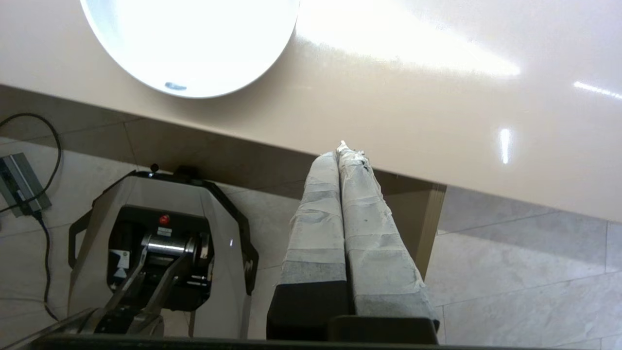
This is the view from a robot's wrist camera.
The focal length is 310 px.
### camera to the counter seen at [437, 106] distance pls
Somewhere near 24.9 cm.

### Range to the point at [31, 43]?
It's roughly 21.8 cm from the lens.

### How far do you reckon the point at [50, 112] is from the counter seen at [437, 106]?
It comes to 139.5 cm.

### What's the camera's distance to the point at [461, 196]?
It's roughly 128.4 cm from the lens.

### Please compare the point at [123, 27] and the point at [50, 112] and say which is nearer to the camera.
The nearer one is the point at [123, 27].

